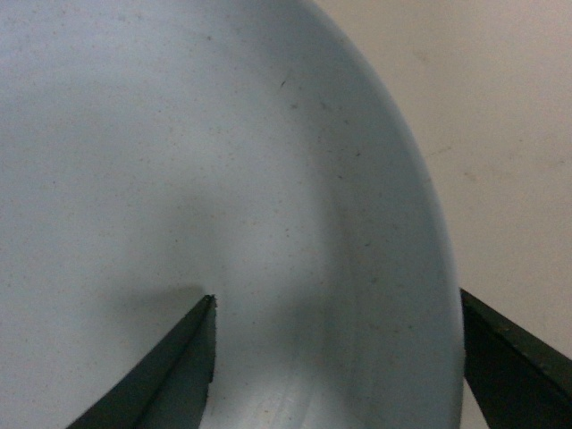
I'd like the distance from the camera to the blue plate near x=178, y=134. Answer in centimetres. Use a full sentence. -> The camera sees the blue plate near x=178, y=134 at a depth of 11.1 cm.
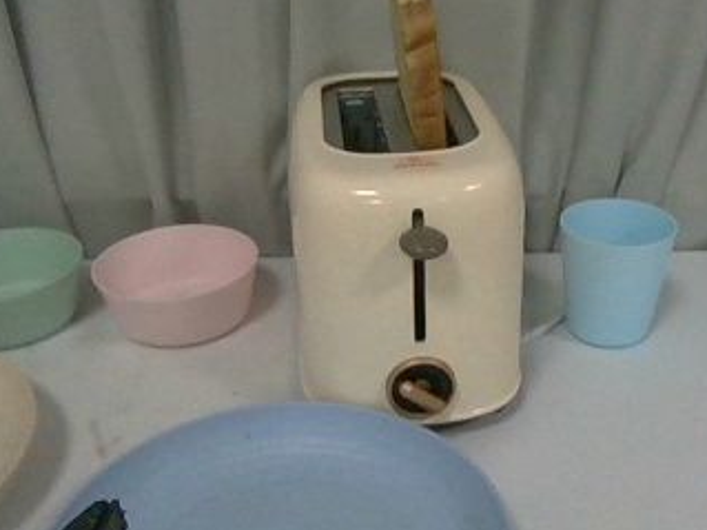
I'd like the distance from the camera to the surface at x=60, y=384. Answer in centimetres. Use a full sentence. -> The camera sees the surface at x=60, y=384 at a depth of 58.0 cm.
